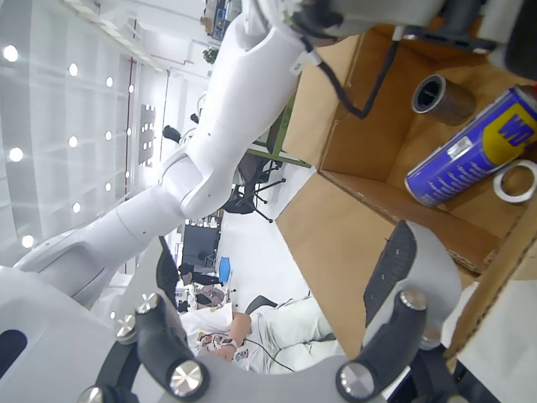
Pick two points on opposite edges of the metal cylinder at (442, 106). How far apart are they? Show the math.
Actual span ≈ 4.8 cm
Opposite edges: (437, 119), (452, 82)
Apparent span = sqrt((452 - 437)^2 + (119 - 82)^2) = 40 px
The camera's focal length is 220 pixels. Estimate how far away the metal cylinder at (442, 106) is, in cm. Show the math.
Depth = focal length * actual span / apparent span = 220 * 4.8 / 40 = 26.4 cm
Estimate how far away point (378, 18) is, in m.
0.094
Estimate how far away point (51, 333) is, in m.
0.208
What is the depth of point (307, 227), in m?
0.350
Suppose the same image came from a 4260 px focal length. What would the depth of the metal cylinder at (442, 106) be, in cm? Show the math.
Depth = focal length * actual span / apparent span = 4260 * 4.8 / 40 = 511.2 cm
